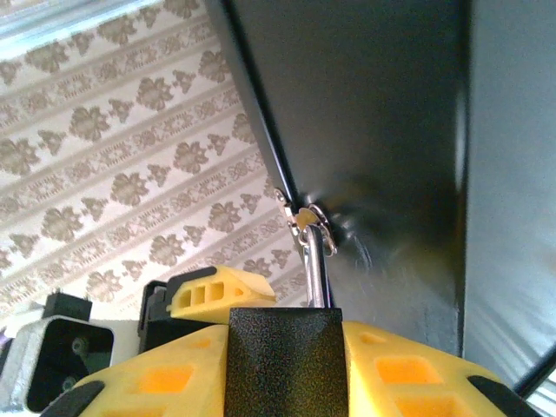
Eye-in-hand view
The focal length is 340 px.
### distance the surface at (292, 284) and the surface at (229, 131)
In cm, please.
about 36.4cm

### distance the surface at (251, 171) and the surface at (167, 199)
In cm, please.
about 18.4cm

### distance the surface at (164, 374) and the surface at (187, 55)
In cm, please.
about 72.4cm

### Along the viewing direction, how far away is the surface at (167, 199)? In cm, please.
about 68.6cm

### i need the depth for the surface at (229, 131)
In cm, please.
about 71.6cm

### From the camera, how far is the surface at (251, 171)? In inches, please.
about 28.9in

